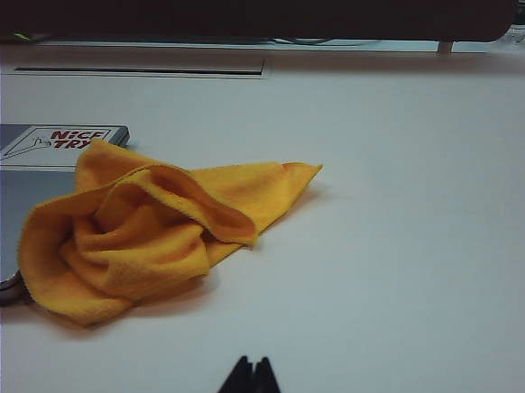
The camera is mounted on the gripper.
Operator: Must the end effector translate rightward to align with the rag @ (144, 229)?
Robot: No
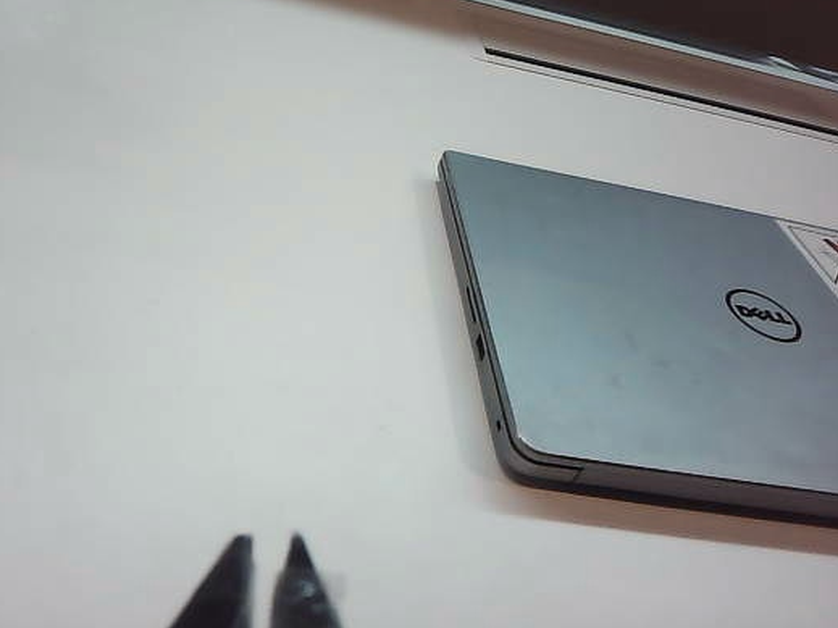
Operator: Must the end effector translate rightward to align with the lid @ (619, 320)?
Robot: Yes
